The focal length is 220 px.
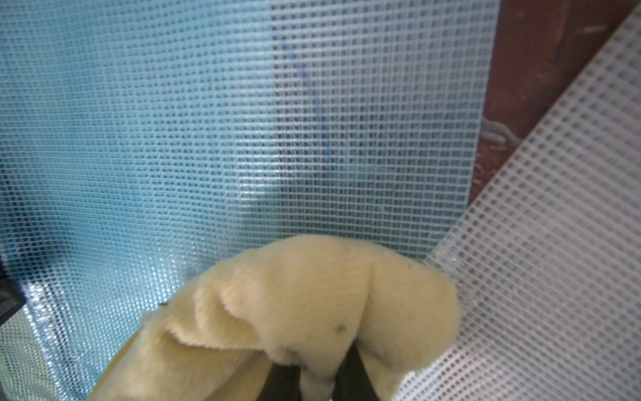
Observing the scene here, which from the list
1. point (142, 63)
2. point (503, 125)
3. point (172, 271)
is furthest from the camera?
point (172, 271)

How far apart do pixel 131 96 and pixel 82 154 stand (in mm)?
44

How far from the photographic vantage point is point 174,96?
9.2 centimetres

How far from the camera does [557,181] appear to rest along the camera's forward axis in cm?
7.1

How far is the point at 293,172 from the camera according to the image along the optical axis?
90 millimetres

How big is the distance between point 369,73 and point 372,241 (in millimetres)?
57

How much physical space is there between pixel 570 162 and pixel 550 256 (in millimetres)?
30

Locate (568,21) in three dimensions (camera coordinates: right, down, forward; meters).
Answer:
(0.070, -0.046, 0.062)

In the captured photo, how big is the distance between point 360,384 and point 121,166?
0.427 ft

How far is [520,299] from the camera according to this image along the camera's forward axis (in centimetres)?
8.3

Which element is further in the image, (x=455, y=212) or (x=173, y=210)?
(x=173, y=210)

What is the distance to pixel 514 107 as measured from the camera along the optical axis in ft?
0.23

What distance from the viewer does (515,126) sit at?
7.0 centimetres

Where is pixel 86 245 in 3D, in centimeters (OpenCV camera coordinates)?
(-13.1, 2.5, 12.8)

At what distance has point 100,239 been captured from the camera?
0.12m

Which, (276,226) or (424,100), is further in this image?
(276,226)

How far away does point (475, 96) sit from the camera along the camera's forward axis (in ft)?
0.23

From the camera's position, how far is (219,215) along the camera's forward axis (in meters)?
0.10

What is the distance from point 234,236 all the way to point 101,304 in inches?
4.40

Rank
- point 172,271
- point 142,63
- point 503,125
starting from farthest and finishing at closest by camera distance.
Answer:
point 172,271 > point 142,63 > point 503,125

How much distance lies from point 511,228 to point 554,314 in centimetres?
3.5

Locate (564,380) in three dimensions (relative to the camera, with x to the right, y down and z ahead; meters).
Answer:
(0.094, 0.064, 0.085)

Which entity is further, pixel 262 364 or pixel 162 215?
pixel 162 215
